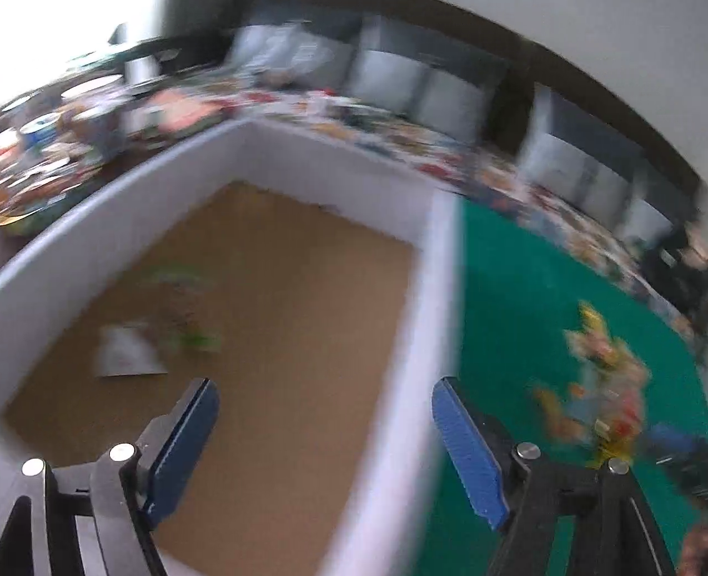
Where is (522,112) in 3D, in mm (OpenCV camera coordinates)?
(743, -748, 1207)

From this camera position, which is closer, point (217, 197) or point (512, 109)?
point (217, 197)

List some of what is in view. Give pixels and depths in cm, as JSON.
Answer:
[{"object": "white snack packet", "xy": [130, 354], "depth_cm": 22.9}, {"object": "green cloth", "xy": [541, 299], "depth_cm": 49.8}, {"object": "white box", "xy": [430, 299], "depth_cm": 26.3}]

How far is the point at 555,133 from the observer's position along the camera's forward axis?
3.682ft

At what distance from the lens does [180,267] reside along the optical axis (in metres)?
0.322

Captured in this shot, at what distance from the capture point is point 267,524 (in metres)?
0.191

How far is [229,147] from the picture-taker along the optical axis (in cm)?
39.7

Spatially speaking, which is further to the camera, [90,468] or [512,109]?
[512,109]

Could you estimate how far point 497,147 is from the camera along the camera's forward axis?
4.294 ft

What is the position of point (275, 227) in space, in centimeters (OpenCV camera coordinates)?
(-9.9, -7.6, 41.9)

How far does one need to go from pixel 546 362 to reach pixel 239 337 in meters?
0.380

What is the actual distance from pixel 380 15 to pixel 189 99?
91.0 cm

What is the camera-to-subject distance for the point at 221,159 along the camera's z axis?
0.393m

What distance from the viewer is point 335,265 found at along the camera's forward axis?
0.405 meters

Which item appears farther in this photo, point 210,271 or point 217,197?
point 217,197

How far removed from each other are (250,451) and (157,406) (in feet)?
0.258

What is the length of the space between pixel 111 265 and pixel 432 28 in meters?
1.481

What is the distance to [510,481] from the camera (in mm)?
66
